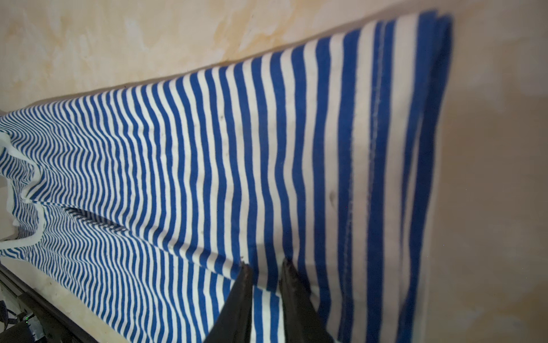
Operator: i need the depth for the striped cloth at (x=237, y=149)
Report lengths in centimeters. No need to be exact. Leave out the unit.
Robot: 10
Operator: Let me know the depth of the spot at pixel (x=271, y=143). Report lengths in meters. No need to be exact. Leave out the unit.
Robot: 0.09
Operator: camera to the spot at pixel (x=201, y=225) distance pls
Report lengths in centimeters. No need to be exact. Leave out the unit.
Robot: 12
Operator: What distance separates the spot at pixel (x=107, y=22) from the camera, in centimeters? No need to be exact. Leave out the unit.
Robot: 13
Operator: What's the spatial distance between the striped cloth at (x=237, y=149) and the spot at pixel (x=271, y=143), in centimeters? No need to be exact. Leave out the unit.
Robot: 2
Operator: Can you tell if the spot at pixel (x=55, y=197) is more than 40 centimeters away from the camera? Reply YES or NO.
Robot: NO
